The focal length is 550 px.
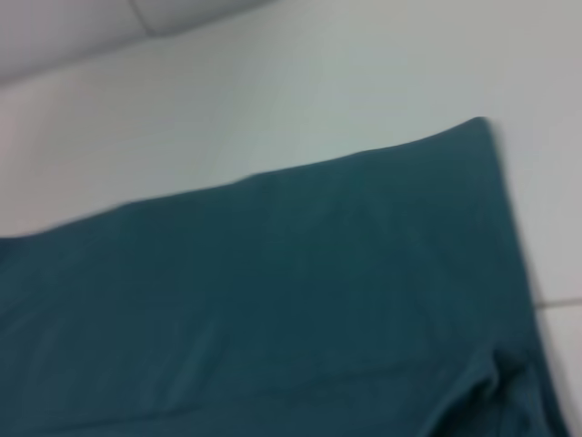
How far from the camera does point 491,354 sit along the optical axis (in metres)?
0.312

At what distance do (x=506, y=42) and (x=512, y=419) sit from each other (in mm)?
366

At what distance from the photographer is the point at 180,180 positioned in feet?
1.904

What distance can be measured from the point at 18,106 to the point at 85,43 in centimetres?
16.9

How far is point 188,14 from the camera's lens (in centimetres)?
84.9

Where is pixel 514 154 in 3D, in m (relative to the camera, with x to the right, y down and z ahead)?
(0.162, -0.049, 0.414)

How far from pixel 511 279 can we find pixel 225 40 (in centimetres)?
59.5

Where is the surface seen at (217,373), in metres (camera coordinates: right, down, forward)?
(-0.055, 0.107, 0.385)

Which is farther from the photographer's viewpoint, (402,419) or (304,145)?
(304,145)

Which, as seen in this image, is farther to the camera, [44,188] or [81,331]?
[44,188]

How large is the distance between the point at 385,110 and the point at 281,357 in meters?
0.263

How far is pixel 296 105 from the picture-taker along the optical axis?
59.2 cm

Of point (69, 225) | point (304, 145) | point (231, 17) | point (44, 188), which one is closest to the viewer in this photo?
point (304, 145)

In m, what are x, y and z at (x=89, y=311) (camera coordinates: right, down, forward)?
(-0.183, 0.081, 0.491)

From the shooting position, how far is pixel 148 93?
77.6 centimetres

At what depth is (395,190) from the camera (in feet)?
1.434

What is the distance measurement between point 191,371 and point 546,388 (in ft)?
0.763

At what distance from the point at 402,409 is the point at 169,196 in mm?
344

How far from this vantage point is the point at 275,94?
62.8 cm

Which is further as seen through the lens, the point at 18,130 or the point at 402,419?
the point at 18,130

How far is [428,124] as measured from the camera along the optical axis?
1.573 feet

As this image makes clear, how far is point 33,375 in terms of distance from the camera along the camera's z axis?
465 millimetres

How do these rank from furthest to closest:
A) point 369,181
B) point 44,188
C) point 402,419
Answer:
point 44,188
point 369,181
point 402,419
